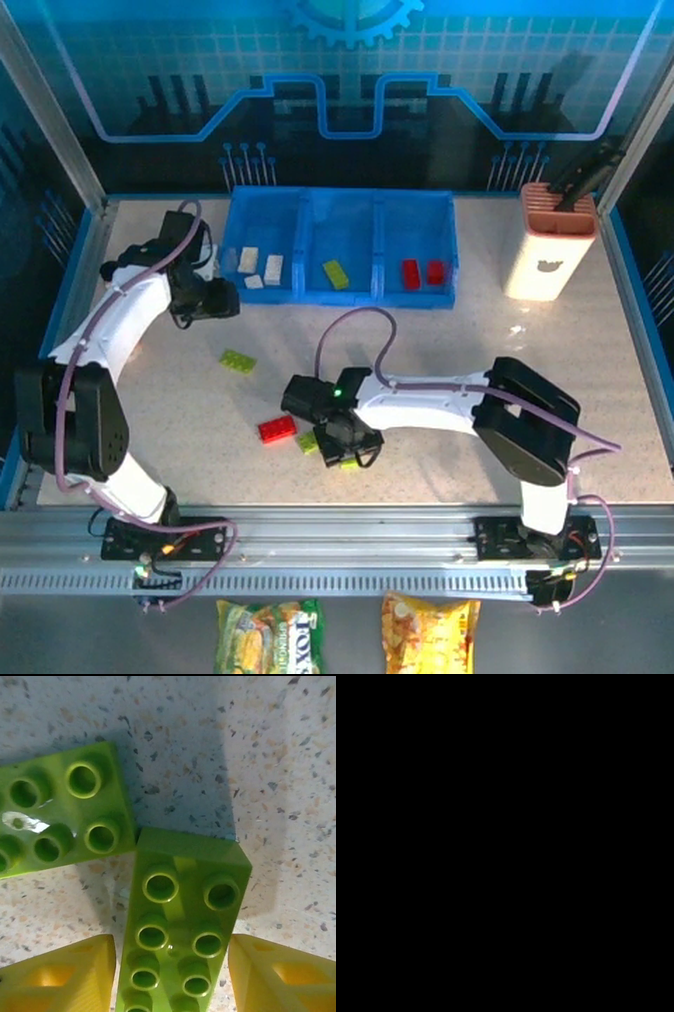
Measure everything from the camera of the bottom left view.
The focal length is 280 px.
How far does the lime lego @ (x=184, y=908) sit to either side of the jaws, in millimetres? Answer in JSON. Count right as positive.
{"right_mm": 3}
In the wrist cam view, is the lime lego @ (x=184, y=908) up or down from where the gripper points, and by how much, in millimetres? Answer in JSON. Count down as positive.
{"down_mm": -23}
